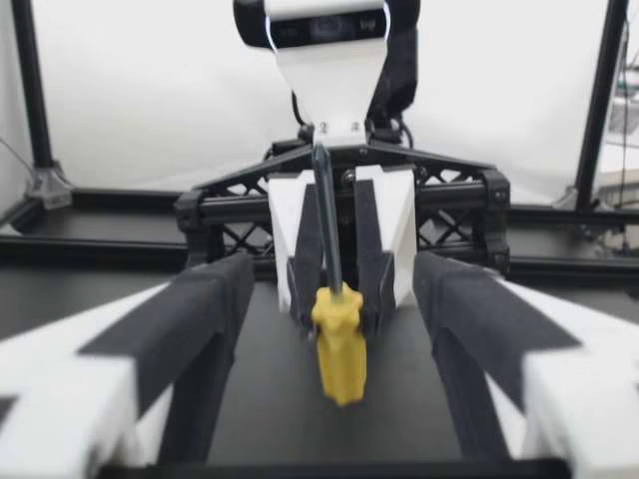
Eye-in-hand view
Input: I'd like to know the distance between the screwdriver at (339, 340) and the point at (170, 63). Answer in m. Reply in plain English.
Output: The Euclidean distance from the screwdriver at (339, 340) to the point at (170, 63) measures 0.812 m.
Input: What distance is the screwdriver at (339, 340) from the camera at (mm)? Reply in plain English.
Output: The screwdriver at (339, 340) has a depth from the camera of 176 mm.
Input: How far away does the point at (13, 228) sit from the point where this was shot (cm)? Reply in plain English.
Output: The camera is separated from the point at (13, 228) by 75.8 cm.
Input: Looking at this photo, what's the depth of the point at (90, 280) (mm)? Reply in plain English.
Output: From where the picture was taken, the point at (90, 280) is about 664 mm away.
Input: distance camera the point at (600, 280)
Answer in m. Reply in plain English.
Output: The point at (600, 280) has a depth from the camera of 0.697 m.
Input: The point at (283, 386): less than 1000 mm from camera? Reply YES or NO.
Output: YES
